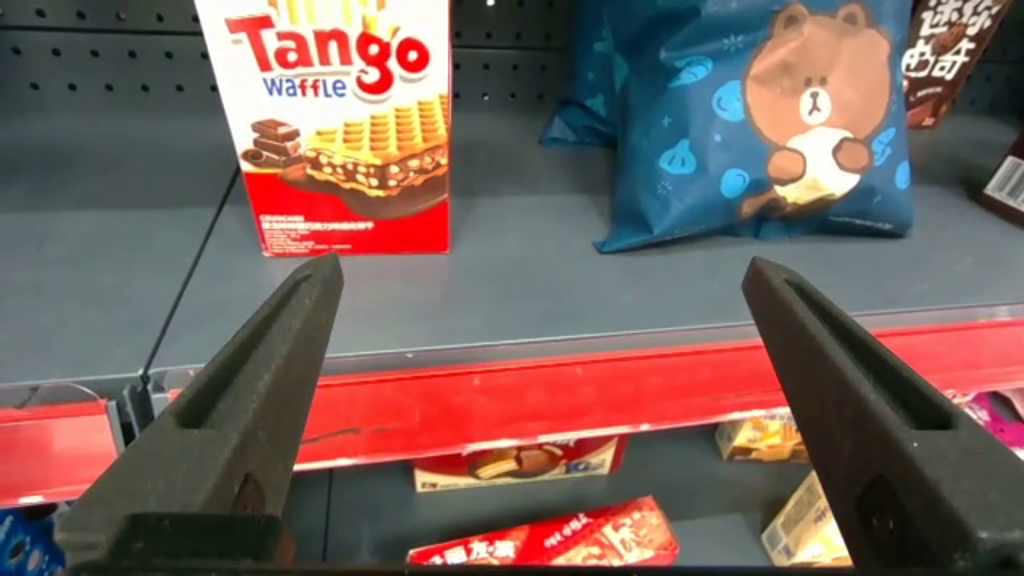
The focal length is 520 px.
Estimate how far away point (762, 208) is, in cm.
27.6
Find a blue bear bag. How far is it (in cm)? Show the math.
Position in the image: (765, 154)
Edges: (620, 126), (904, 126)
Size in the image = 904 − 620 = 284 px
Actual size ≈ 14.9 cm
Depth = focal length × actual size ÷ size in the image = 520 × 14.9 ÷ 284 = 27.3 cm
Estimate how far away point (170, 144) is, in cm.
36.5
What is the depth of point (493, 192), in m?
0.337
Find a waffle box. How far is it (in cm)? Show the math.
Position in the image: (332, 66)
Edges: (231, 128), (448, 128)
Size in the image = 448 − 231 = 217 px
Actual size ≈ 9.6 cm
Depth = focal length × actual size ÷ size in the image = 520 × 9.6 ÷ 217 = 23.0 cm
